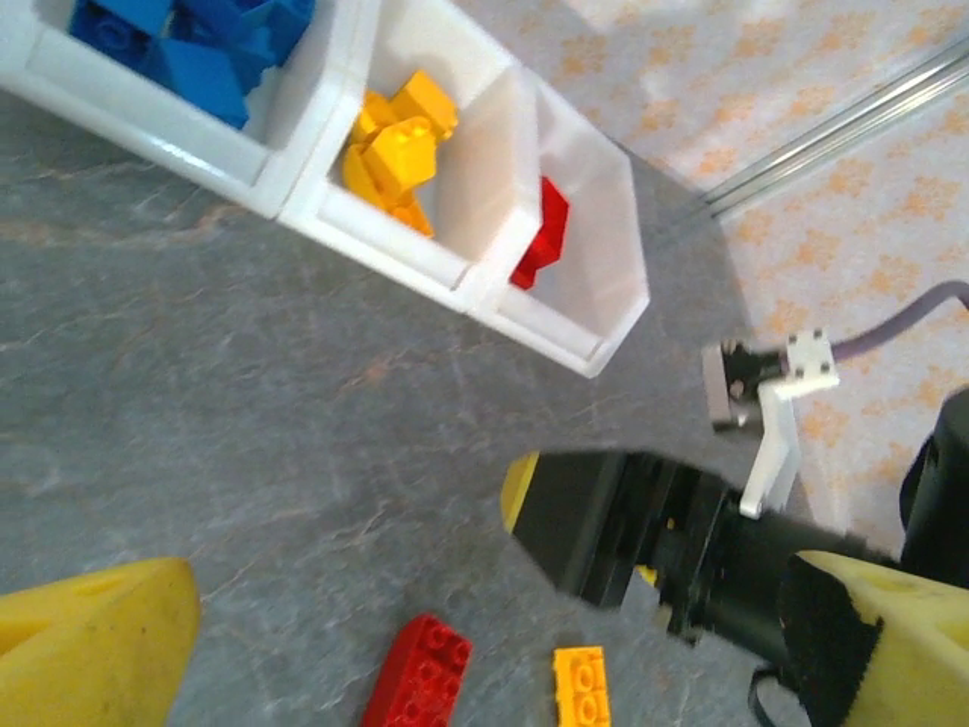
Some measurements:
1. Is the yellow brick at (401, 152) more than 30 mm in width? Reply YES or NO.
YES.
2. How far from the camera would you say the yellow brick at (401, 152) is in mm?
332 mm.
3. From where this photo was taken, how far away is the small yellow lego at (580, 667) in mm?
337 mm.
